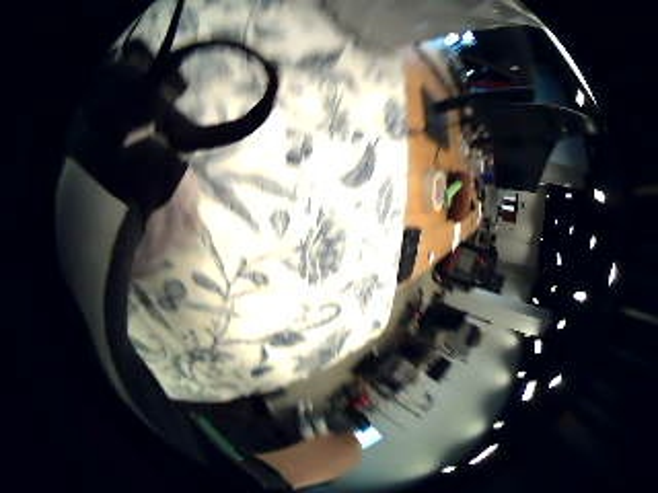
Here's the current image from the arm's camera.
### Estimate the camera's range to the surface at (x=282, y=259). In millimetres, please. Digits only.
129

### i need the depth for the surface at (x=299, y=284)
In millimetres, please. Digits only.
142

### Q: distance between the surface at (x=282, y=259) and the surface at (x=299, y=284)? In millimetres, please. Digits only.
31

